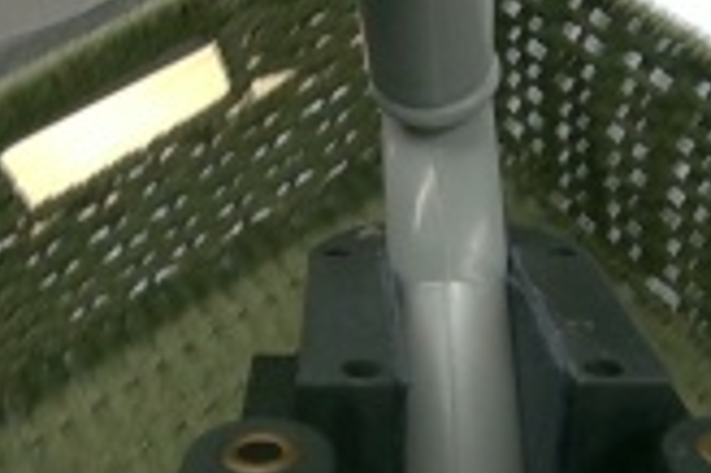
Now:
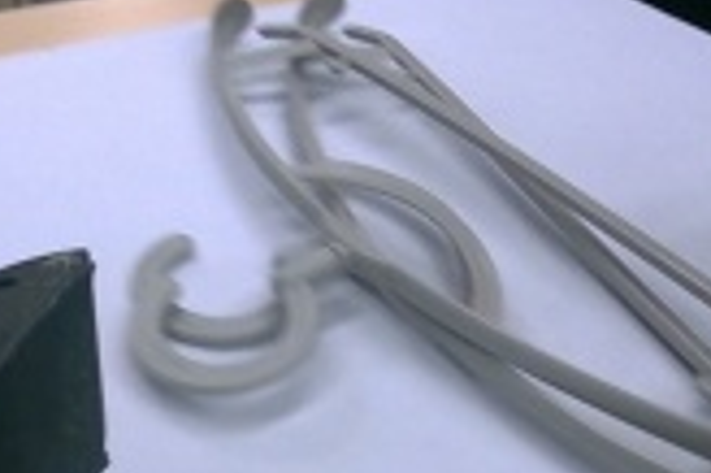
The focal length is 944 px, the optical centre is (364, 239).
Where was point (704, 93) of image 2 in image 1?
out of view
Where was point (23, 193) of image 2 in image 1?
out of view
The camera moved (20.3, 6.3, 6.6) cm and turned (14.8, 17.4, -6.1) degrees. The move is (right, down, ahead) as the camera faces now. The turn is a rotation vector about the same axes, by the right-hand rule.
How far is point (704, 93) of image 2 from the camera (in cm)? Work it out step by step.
Same point in image 1: out of view, so can't triangulate
Depth ≈ 56.1 cm
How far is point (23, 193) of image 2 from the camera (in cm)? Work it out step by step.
Same point in image 1: out of view, so can't triangulate
Depth ≈ 38.9 cm
